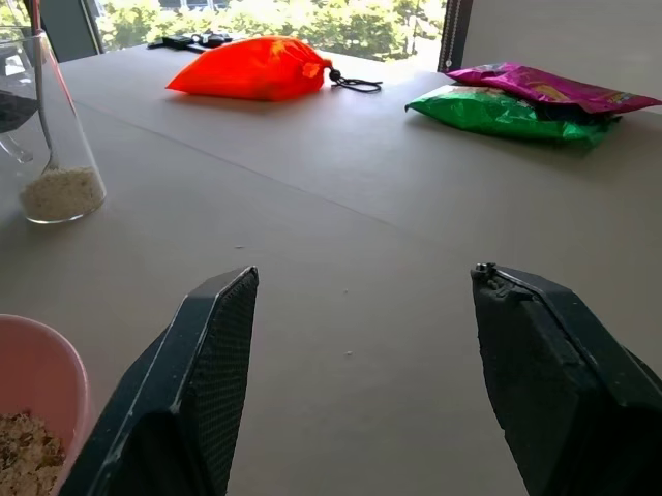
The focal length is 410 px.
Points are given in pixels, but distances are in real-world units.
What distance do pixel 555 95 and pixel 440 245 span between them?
28.1cm

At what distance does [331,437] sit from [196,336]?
0.433ft

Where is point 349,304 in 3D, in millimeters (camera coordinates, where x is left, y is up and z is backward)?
(-12, -32, -244)

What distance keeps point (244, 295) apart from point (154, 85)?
1.972ft

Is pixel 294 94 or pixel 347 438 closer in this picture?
pixel 347 438

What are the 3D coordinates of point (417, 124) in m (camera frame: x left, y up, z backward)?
(-0.102, 0.145, -0.469)

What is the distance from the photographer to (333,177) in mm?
369

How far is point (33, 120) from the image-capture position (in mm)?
279

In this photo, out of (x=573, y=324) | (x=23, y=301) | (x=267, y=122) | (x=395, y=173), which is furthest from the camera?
(x=267, y=122)

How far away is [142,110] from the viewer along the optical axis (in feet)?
1.671

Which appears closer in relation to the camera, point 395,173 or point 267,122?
point 395,173

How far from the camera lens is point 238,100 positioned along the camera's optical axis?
532 mm

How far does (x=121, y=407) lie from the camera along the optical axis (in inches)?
2.26

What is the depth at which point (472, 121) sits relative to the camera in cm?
44.6

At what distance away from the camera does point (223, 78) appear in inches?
20.65

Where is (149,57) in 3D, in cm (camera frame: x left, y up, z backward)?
(32.1, 34.7, -72.3)

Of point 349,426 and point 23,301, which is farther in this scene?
point 23,301

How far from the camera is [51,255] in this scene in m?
0.295

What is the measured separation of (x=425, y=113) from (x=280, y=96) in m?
0.186

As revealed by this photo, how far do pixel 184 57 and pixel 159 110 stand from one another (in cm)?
26.6

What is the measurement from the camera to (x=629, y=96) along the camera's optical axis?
46.0 centimetres

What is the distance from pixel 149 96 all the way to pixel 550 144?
0.503 meters

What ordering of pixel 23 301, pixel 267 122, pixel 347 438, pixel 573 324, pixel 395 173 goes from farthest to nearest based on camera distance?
pixel 267 122
pixel 395 173
pixel 23 301
pixel 347 438
pixel 573 324
